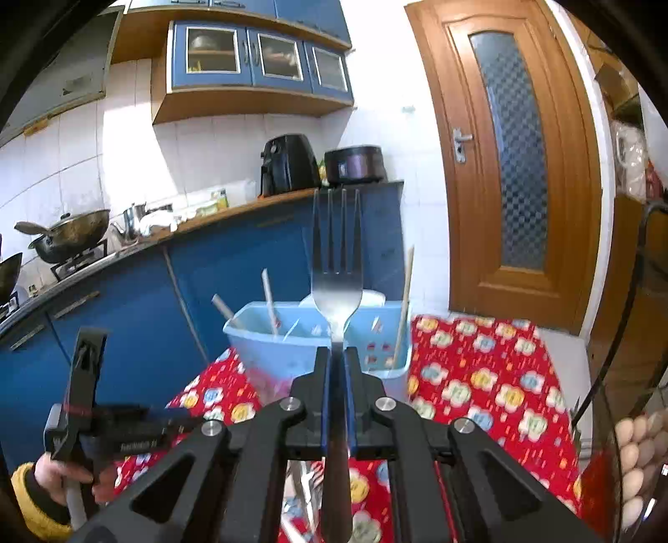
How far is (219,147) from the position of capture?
1052mm

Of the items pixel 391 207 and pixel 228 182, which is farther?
pixel 391 207

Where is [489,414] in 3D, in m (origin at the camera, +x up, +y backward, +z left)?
(-0.148, -0.240, -0.186)

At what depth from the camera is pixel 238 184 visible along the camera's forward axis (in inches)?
46.17

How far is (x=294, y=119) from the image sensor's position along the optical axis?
134.6 centimetres

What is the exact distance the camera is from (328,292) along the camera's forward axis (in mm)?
146

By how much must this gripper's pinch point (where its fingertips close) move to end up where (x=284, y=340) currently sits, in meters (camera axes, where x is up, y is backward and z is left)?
(-0.008, -0.094, 0.046)

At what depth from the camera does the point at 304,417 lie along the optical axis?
0.076 m

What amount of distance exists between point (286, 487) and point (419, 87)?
63.77 inches

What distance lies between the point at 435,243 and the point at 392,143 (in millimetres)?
641

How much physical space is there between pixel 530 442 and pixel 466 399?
107 mm

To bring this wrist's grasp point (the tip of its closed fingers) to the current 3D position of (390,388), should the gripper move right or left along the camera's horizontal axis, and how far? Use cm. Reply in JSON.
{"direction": "right", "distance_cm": 5.0}

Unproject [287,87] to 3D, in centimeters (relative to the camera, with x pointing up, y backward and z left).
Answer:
(95.8, -91.2, 22.3)

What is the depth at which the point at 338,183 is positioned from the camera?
4.147 ft

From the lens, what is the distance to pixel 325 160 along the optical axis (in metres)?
1.270

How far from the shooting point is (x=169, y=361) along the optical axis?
59.4cm

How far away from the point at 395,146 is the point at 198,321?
1.336 m

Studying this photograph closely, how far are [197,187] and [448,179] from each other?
4.134 feet

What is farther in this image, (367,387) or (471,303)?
(471,303)

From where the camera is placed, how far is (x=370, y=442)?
6.7 centimetres

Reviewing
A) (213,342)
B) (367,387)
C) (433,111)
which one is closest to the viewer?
(367,387)

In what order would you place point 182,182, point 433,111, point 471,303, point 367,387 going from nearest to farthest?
point 367,387 < point 182,182 < point 433,111 < point 471,303

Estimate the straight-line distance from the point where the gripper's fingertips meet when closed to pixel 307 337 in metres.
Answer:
0.172

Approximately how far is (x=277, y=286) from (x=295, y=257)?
0.412 feet

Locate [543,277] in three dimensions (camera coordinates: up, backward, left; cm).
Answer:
(6.6, -100.3, -108.6)

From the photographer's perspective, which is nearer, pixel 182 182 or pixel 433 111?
pixel 182 182

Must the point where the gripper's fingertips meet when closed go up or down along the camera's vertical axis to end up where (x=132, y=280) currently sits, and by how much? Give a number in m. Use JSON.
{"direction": "up", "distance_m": 0.061}
